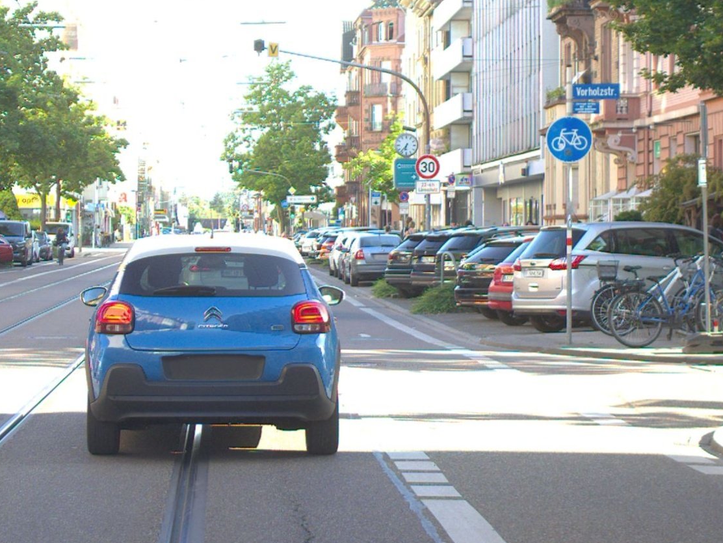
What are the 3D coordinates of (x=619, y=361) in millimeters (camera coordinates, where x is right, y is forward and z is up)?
(2983, 25920, -1035)

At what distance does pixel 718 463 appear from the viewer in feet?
49.4

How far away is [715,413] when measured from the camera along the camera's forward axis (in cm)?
1911

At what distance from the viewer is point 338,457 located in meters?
14.5

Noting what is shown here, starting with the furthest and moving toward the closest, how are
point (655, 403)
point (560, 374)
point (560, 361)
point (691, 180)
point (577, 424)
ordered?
point (691, 180), point (560, 361), point (560, 374), point (655, 403), point (577, 424)

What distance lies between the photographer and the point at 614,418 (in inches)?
728

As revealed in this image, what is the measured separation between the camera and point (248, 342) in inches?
557

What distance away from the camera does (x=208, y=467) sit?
14.7 metres

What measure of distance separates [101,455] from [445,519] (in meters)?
3.80

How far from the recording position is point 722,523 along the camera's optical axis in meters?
11.9

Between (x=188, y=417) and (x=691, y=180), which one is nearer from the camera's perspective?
(x=188, y=417)

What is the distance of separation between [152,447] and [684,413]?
555cm

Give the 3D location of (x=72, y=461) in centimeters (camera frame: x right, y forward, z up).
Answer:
(-189, 1452, -123)

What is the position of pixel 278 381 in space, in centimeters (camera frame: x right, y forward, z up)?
(-53, 1409, -69)

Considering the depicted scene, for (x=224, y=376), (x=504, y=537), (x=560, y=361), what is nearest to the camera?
(x=504, y=537)

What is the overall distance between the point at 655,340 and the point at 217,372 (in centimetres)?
1481

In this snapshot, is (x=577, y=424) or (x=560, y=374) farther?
(x=560, y=374)

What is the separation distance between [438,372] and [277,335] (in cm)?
941

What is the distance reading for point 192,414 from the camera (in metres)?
14.0

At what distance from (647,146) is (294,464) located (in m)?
53.1

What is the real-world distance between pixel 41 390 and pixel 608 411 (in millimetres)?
5357

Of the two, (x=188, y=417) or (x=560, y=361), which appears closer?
(x=188, y=417)

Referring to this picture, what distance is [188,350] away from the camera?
46.2ft
